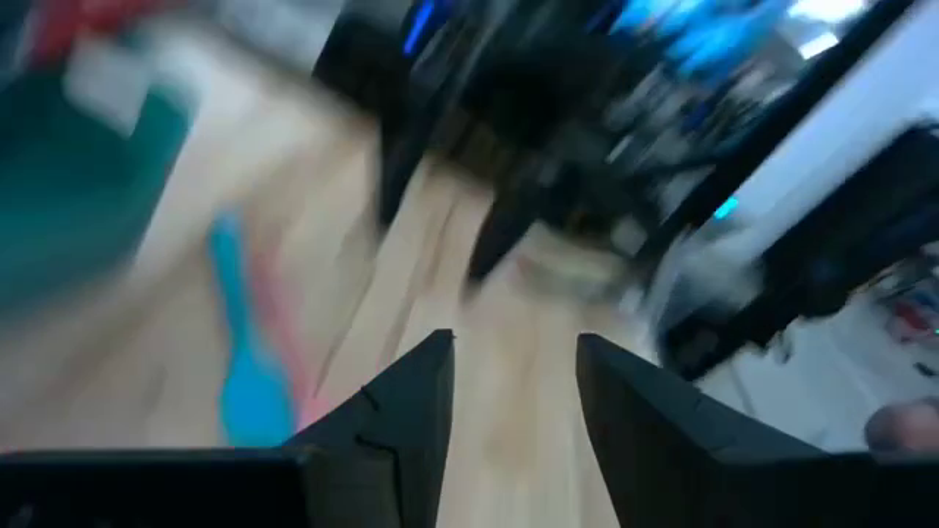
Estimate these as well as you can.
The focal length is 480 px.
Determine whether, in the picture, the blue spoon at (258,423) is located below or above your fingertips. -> below
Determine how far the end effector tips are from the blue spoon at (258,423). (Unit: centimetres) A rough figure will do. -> 26 centimetres
